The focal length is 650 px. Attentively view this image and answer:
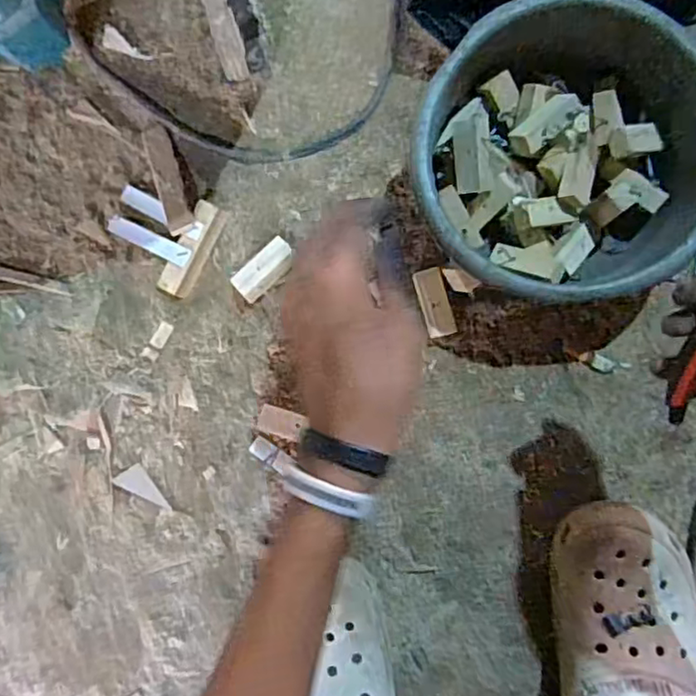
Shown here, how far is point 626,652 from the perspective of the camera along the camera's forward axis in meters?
0.434

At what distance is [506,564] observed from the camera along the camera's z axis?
0.493 m

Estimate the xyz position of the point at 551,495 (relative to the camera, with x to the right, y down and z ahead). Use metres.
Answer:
(0.153, 0.111, 0.490)

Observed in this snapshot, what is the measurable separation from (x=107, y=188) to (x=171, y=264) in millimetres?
88

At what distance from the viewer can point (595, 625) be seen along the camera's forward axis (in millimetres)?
443

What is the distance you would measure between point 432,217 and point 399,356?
0.133 metres

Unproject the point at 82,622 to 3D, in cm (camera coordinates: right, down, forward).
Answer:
(-20.7, 21.4, 50.8)

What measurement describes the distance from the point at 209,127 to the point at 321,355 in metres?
0.272

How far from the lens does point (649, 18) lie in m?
0.440

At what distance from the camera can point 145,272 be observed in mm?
520

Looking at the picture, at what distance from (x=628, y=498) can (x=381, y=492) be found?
7.28 inches

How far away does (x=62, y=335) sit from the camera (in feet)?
1.704

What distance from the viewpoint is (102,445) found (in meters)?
0.509

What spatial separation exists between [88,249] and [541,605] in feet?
1.471

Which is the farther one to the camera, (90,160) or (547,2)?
(90,160)

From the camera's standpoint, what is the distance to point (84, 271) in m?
0.524

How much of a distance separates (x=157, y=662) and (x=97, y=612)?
61 millimetres

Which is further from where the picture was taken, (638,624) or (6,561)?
(6,561)

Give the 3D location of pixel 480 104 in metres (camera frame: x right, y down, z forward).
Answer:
(0.100, -0.184, 0.490)

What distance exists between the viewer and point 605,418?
19.80 inches
